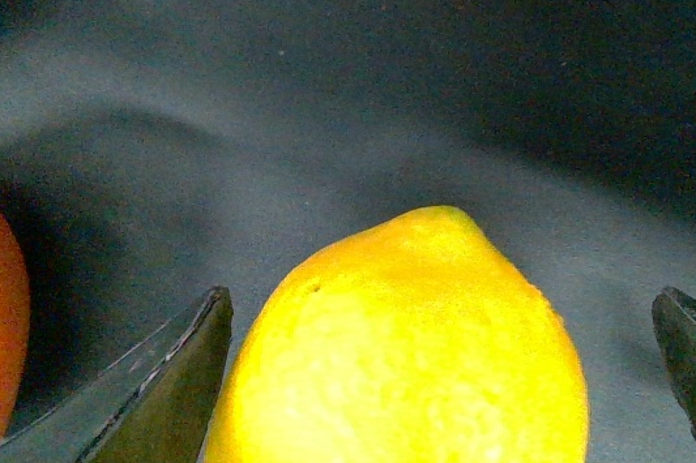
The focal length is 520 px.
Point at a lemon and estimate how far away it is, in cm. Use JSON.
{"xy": [405, 367], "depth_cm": 7.2}
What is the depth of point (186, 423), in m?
0.083
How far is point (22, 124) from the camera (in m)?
0.149
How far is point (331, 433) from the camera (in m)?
0.070
